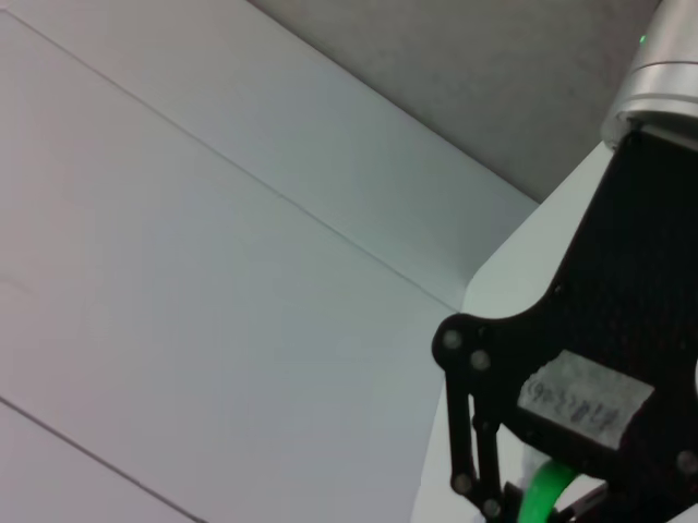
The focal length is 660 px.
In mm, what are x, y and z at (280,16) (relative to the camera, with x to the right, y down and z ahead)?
(-74, -300, 809)

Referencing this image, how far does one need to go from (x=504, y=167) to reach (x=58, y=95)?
0.526 m

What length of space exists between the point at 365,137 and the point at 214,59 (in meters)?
0.192

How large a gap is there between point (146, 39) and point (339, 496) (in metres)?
0.498

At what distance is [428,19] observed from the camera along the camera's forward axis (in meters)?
0.747

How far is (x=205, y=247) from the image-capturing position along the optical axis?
59.8 cm

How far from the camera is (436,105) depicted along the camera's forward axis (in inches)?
32.29

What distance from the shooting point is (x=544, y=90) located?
76.0 centimetres

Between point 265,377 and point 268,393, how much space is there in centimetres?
1.4

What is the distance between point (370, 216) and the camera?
723 mm

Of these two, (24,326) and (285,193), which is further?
(285,193)

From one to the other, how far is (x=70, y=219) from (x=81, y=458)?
0.198 metres

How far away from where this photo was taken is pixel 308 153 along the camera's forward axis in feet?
2.391

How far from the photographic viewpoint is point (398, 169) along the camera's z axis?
78.6 centimetres

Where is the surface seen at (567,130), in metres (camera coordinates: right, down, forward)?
(0.265, -0.158, 0.787)

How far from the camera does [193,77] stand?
0.705 m

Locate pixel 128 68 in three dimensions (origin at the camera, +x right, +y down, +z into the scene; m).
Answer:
(-0.214, -0.197, 0.670)

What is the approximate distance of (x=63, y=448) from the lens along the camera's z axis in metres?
0.448

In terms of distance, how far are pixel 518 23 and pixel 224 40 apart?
32.5 cm

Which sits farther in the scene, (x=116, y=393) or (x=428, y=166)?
(x=428, y=166)
